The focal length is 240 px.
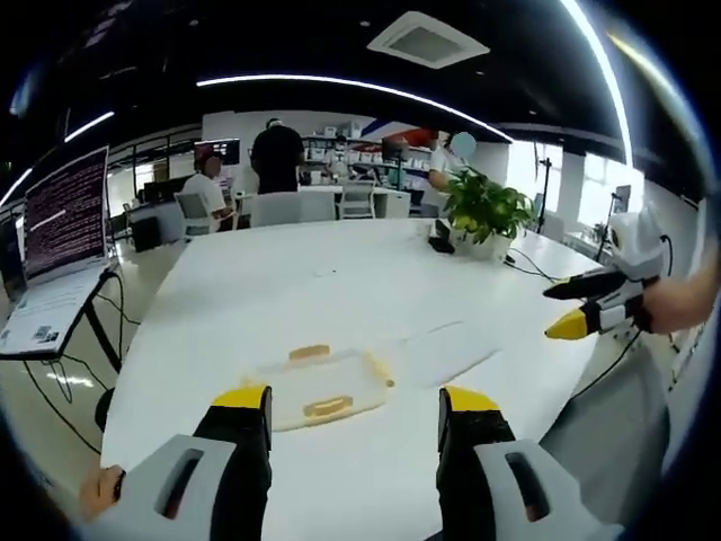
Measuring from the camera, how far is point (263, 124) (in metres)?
4.383

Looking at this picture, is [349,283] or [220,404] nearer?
[220,404]

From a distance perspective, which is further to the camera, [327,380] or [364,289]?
[364,289]

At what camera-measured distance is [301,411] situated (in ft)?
0.851

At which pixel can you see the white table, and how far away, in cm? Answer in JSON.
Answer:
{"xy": [282, 293], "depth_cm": 52.2}

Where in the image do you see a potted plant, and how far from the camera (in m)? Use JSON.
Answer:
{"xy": [483, 209], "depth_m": 0.719}

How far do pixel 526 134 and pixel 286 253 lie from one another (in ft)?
22.656

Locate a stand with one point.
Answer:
(103,337)

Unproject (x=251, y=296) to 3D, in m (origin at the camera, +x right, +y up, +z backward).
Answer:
(-0.237, -0.040, -0.500)

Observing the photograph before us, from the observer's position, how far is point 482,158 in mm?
5618

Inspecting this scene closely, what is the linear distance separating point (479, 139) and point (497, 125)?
116.6 centimetres

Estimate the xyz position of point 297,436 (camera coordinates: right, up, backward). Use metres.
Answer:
(-0.068, -0.183, -0.227)

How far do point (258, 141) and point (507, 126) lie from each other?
5.923 m

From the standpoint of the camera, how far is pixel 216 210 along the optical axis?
1.794 meters

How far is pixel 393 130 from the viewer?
552.3cm

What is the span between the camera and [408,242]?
0.918 meters

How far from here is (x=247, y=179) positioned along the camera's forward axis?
4.209m

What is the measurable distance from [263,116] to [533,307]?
604.0 centimetres

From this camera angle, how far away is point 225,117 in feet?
12.876

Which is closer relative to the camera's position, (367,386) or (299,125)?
(367,386)
